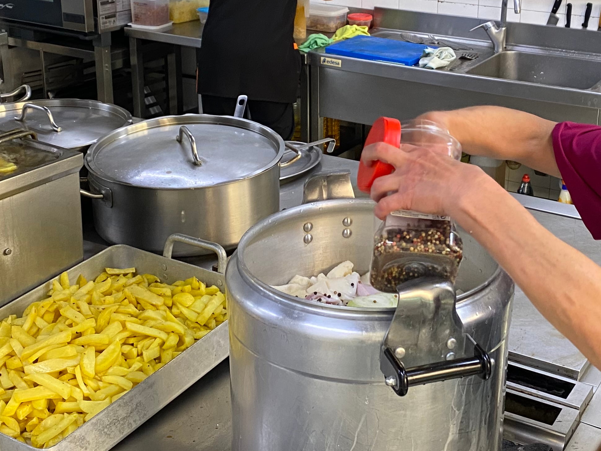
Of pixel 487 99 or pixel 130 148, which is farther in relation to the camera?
pixel 487 99

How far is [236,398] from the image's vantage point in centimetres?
111

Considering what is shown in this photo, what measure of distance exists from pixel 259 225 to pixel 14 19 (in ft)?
13.3

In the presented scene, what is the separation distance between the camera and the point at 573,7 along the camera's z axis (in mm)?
4068

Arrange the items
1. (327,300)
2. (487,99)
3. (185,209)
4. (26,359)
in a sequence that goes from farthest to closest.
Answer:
1. (487,99)
2. (185,209)
3. (26,359)
4. (327,300)

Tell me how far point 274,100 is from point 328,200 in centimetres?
283

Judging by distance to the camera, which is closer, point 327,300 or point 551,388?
point 327,300

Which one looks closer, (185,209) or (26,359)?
(26,359)

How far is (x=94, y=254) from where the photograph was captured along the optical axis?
1720mm

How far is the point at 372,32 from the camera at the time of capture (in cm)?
458

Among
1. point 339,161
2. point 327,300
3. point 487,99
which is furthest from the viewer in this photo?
point 487,99

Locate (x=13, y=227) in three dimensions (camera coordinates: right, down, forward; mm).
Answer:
(-488, 0, 1593)

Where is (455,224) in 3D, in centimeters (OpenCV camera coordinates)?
(19, 0, 107)

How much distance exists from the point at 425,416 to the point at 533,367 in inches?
22.7

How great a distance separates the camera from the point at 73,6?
14.8ft

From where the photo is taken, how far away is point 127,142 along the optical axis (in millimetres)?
1958

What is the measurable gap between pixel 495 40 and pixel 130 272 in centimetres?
297

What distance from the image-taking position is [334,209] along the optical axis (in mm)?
1226

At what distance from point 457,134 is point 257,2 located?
2544 millimetres

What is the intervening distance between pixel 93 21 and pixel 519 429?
371cm

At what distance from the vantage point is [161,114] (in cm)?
530

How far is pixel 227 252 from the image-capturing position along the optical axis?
1.80 meters

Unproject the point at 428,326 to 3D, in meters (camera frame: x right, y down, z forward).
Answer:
(0.13, 0.10, 0.91)
